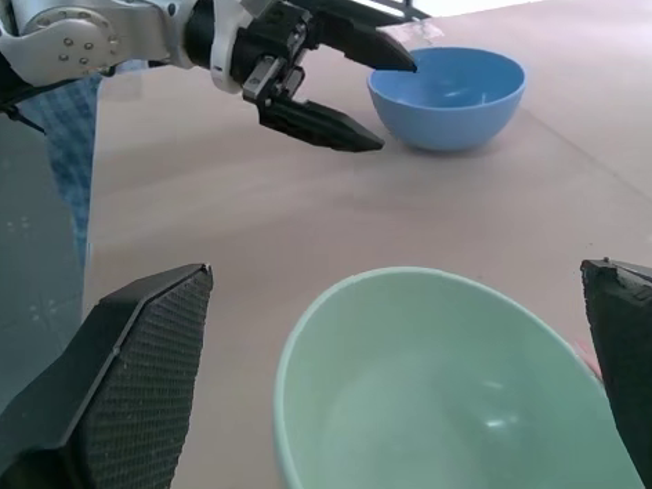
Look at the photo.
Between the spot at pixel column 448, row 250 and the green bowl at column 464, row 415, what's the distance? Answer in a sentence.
The actual distance between the spot at pixel column 448, row 250 and the green bowl at column 464, row 415 is close to 5.7 in.
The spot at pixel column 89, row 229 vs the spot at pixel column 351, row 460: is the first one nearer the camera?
no
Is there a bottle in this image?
no
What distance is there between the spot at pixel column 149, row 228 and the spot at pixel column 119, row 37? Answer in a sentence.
Going straight from the spot at pixel column 149, row 228 to the spot at pixel column 119, row 37 covers 5.3 in.
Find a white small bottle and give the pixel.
I don't see the white small bottle anywhere in the frame.
